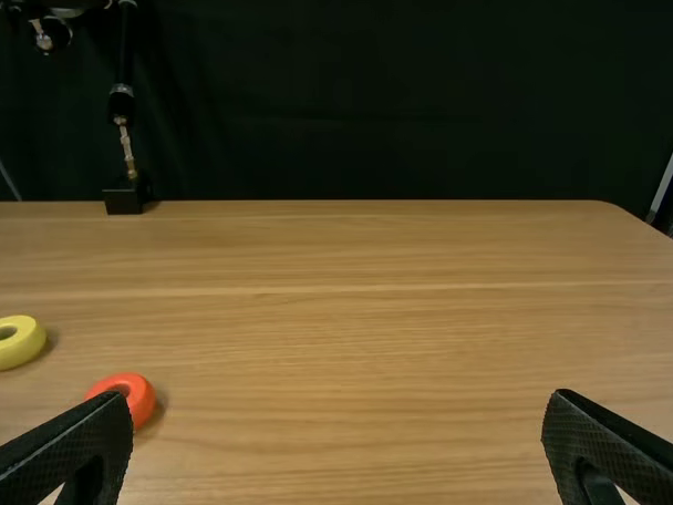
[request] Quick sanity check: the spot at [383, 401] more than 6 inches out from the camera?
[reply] yes
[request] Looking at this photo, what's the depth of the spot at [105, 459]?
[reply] 3.3 inches
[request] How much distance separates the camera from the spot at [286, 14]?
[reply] 24.0 inches
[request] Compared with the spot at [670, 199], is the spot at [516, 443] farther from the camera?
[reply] no
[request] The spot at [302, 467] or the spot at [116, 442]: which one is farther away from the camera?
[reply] the spot at [302, 467]
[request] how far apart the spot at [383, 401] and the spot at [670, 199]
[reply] 29.2 inches
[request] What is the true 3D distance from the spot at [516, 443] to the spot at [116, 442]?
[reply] 10.2 inches
